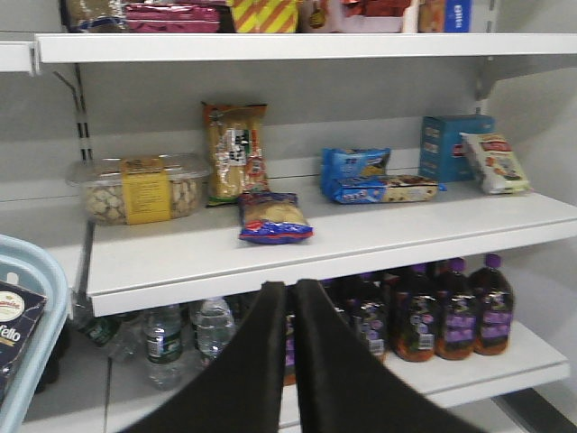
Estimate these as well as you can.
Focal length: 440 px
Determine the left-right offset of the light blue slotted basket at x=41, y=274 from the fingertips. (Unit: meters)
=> Should be 0.181 m to the left.
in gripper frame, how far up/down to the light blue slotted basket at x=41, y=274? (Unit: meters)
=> The gripper should go 0.097 m down.
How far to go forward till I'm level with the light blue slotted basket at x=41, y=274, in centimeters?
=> Approx. 18.9 cm.
